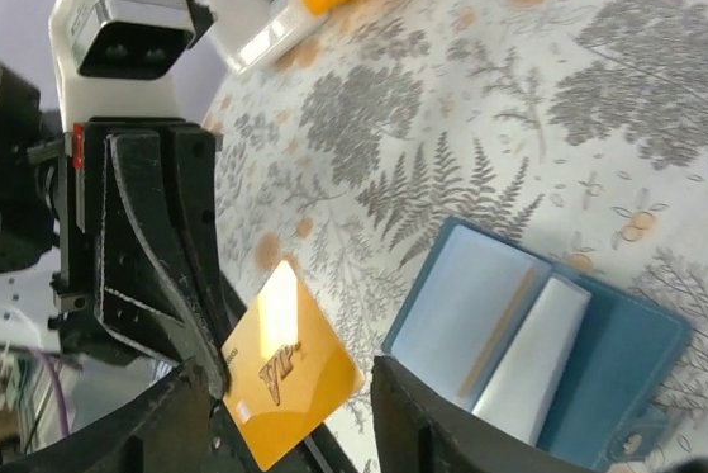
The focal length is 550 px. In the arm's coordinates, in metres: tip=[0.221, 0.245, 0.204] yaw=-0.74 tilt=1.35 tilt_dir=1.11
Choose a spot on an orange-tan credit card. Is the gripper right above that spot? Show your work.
Orange-tan credit card: pixel (297, 377)
Going straight down, the gripper lands at: (601, 418)
Error right in the picture ≈ -0.041 m
Error up in the picture ≈ 0.007 m
Picture right, in the arm's axes = (cos(yaw), sin(yaw)) = (cos(-0.74), sin(-0.74)) = (0.738, -0.674)
Picture up, in the arm's axes = (-sin(yaw), cos(yaw)) = (0.674, 0.738)
Move = error right × picture right + error up × picture up = -0.041 × (0.738, -0.674) + 0.007 × (0.674, 0.738) = (-0.026, 0.033) m
Target = tip + move = (0.221, 0.245) + (-0.026, 0.033) = (0.195, 0.278) m
Length of the move = √((-0.026)² + 0.033²) = 0.042 m
Lined up (within 0.02 m)? 0.042 ≥ 0.02, so no
